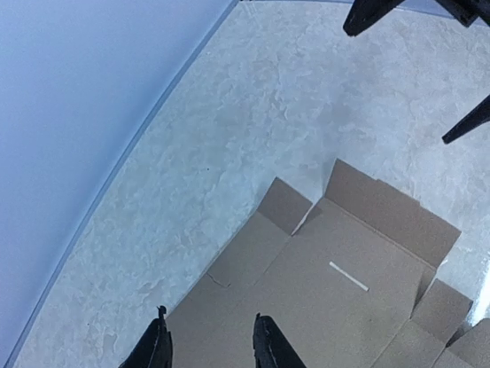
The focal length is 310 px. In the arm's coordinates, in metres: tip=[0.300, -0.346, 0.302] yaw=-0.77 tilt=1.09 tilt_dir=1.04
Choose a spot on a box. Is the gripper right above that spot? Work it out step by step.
Box: at (341, 269)
Spot straight below the gripper: (315, 341)
Gap right in the picture ≈ 0.044 m
Gap up in the picture ≈ 0.081 m
Picture right, in the arm's axes = (cos(yaw), sin(yaw)) = (cos(-0.77), sin(-0.77)) = (0.718, -0.696)
Picture up, in the arm's axes = (-sin(yaw), cos(yaw)) = (0.696, 0.718)
Move = gap right × picture right + gap up × picture up = 0.044 × (0.718, -0.696) + 0.081 × (0.696, 0.718) = (0.088, 0.028) m
Target = tip + move = (0.300, -0.346) + (0.088, 0.028) = (0.388, -0.318) m
Length of the move = √(0.088² + 0.028²) = 0.092 m
Lined up (within 0.02 m)? 0.092 ≥ 0.02, so no
